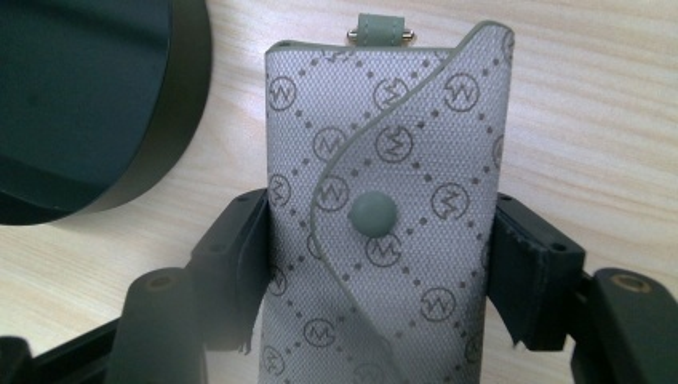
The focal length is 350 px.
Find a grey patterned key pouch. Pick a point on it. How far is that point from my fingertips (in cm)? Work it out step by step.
Where the fingertips would meet: pixel (365, 212), depth ≈ 11.2 cm
Grey patterned key pouch: pixel (387, 114), depth ≈ 7.6 cm
Forward = object depth − fingertip depth = 7.6 − 11.2 = -3.6 cm
Right of the fingertips ≈ 0.2 cm
Down from the fingertips ≈ -2.3 cm
Total distance = √(forward² + right² + down²) = √((-3.6)² + 0.2² + (-2.3)²) = 4.3 cm
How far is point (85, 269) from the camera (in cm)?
17.1
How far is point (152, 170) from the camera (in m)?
0.146
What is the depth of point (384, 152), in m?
0.077
